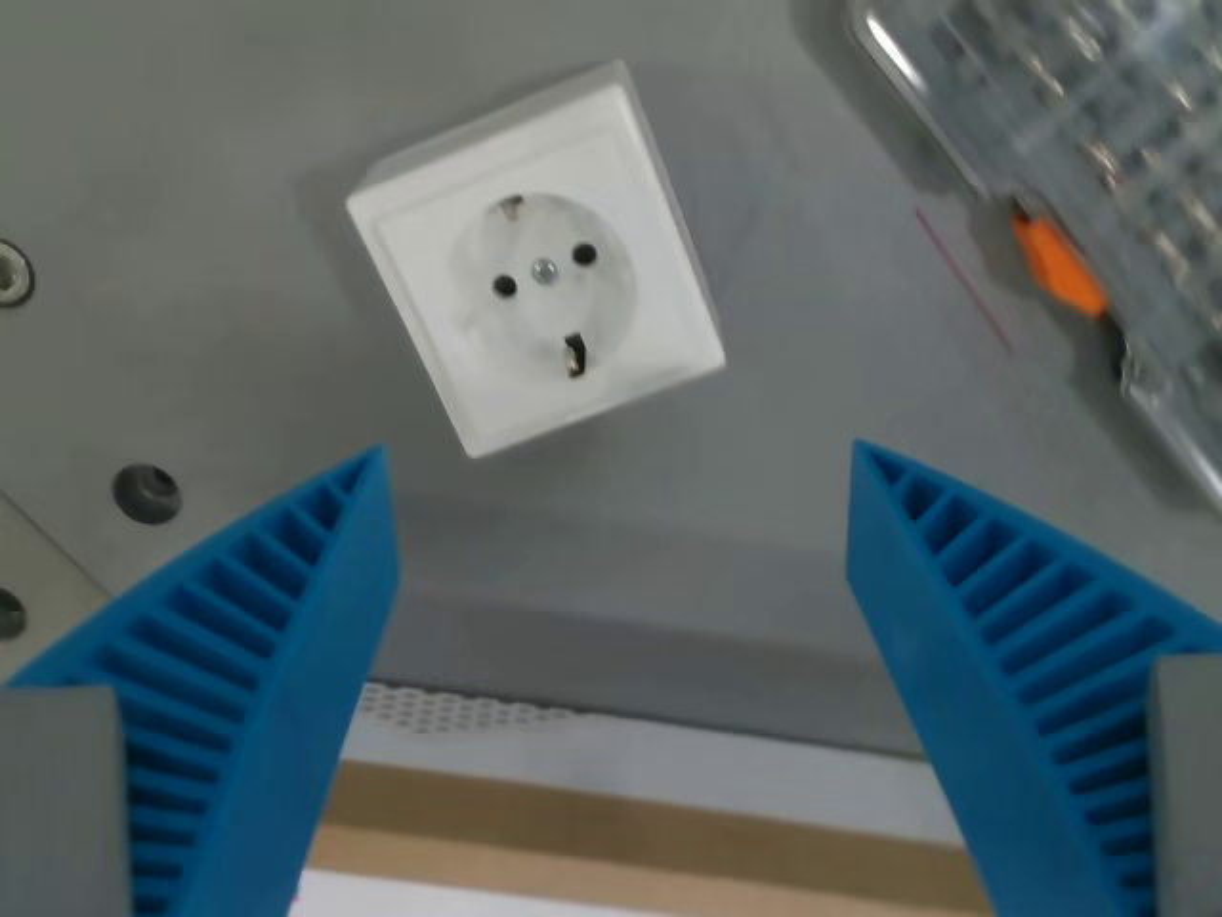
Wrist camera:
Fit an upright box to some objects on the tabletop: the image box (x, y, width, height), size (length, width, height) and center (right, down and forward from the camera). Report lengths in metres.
- white power socket: [348, 61, 378, 396]; [0.064, 0.062, 0.049]; [-0.014, -0.046, 0.260] m

